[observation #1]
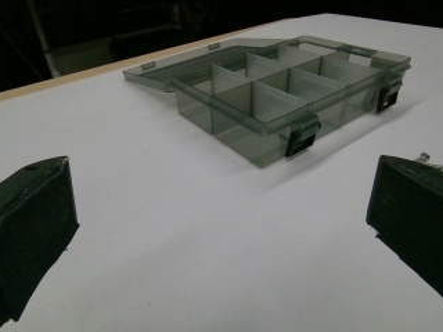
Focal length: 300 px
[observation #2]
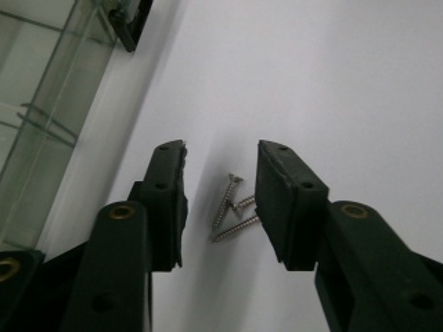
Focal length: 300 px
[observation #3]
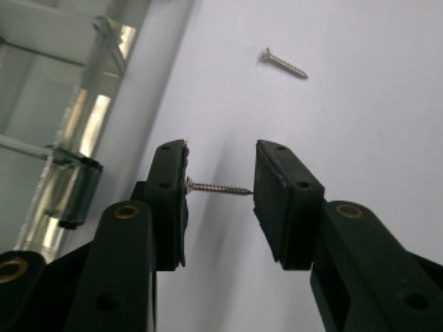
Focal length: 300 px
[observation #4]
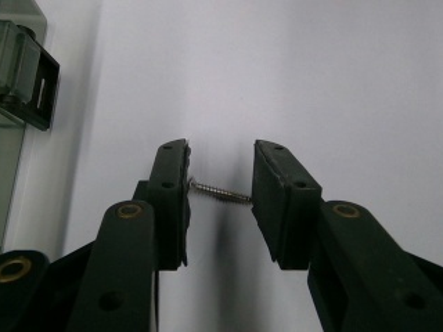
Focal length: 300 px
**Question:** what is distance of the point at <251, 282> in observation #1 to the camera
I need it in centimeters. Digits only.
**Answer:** 15.3

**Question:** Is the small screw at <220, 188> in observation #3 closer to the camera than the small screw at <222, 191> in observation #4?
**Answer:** nope

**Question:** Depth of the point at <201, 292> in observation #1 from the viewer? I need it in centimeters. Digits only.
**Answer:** 14.8

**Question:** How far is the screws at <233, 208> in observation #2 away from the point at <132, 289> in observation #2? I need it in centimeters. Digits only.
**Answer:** 7.9

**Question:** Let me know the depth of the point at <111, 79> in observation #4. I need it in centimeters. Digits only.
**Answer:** 11.7

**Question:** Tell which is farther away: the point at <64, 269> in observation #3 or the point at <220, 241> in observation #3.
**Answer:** point at <220, 241> in observation #3

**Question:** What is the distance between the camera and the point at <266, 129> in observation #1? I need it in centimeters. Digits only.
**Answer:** 21.0

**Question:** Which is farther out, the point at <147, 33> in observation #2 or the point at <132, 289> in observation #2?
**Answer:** point at <147, 33> in observation #2

